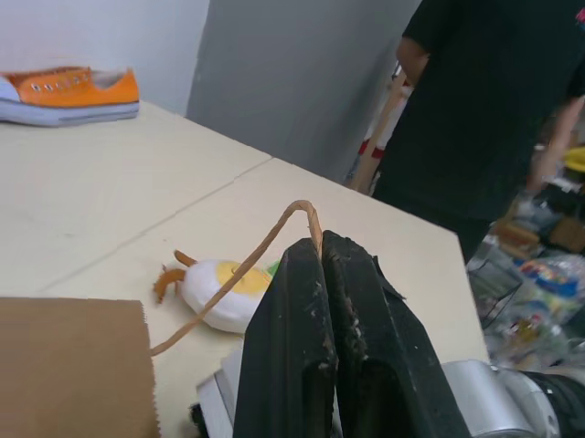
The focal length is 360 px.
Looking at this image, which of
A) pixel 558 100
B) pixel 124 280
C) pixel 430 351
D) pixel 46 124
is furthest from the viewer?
pixel 558 100

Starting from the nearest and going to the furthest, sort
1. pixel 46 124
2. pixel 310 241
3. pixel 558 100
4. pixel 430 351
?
pixel 430 351, pixel 310 241, pixel 46 124, pixel 558 100

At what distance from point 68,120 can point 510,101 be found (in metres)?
0.914

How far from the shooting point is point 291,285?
0.069m

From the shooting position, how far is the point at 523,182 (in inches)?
36.99

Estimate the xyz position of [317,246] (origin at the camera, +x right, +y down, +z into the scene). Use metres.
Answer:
(0.006, 0.006, 0.089)

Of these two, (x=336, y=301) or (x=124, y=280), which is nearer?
(x=336, y=301)

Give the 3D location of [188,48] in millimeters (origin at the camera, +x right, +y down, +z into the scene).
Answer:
(-266, -436, 905)

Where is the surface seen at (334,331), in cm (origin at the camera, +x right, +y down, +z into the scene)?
(0.7, 2.0, 6.7)

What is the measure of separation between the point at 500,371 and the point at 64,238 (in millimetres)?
352

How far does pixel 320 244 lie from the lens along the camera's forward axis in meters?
0.091

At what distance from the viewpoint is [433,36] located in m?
0.875

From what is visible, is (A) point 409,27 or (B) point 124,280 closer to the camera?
(B) point 124,280

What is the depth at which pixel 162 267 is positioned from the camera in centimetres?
32.8

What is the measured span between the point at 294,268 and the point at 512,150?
38.99 inches

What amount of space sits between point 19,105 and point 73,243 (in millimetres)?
320

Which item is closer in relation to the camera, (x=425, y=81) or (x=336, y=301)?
(x=336, y=301)

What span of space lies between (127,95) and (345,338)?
716mm

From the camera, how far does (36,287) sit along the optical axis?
0.265 meters

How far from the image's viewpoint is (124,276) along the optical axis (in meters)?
0.305

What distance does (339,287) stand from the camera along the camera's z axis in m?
0.071

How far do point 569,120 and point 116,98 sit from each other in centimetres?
106.3

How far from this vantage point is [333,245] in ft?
0.281
